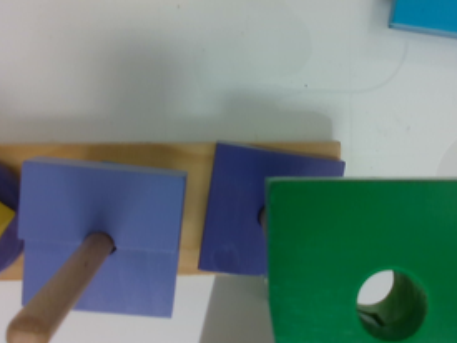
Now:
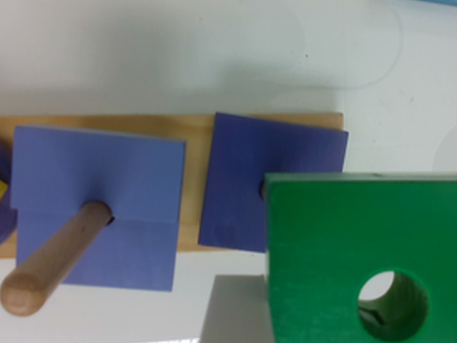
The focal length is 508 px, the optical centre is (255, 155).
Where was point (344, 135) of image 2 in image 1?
[341, 165]
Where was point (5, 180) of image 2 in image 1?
[13, 207]
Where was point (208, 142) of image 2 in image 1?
[209, 169]
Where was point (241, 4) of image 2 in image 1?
[243, 35]
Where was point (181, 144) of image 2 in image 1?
[182, 177]
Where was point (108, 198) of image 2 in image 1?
[111, 230]
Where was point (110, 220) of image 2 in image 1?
[113, 250]
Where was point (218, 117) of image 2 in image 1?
[219, 147]
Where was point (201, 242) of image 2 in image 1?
[201, 266]
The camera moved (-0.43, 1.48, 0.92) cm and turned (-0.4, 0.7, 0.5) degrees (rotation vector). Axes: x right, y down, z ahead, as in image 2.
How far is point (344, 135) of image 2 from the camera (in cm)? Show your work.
In image 1: (341, 165)
Lens distortion: small
With the camera's turn undone = (341, 165) rotated by (0.4, -0.7, -0.5) degrees = (335, 161)
Disparity in y = 161 - 135 = 26 px
Pixels from centre = 161 - 155 = 6 px
Depth = (focal length * move down - pixels from centre * move ahead) / disparity = (508 * 1.48 - 6 * 0.92) / 26 = (751.84 - 5.52) / 26 = 746.32 / 26 = 28.7 cm
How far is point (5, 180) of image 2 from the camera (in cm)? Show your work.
In image 1: (13, 207)
Lens distortion: small
With the camera's turn undone = (13, 207) rotated by (0.4, -0.7, -0.5) degrees = (6, 206)
Disparity in y = 206 - 180 = 26 px
Pixels from centre = 206 - 155 = 51 px
Depth = (focal length * move down - pixels from centre * move ahead) / disparity = (508 * 1.48 - 51 * 0.92) / 26 = (751.84 - 46.92) / 26 = 704.92 / 26 = 27.1 cm
